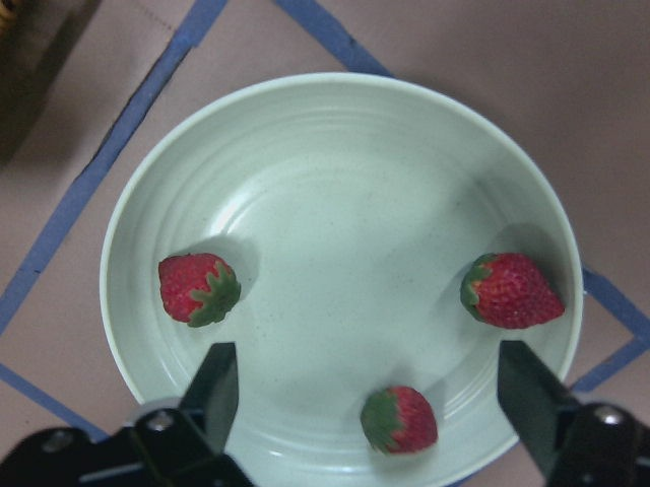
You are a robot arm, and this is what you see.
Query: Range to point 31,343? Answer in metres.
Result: 0.240 m
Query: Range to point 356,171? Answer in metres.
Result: 0.193 m
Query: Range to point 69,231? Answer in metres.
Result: 0.217 m
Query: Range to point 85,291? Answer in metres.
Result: 0.227 m
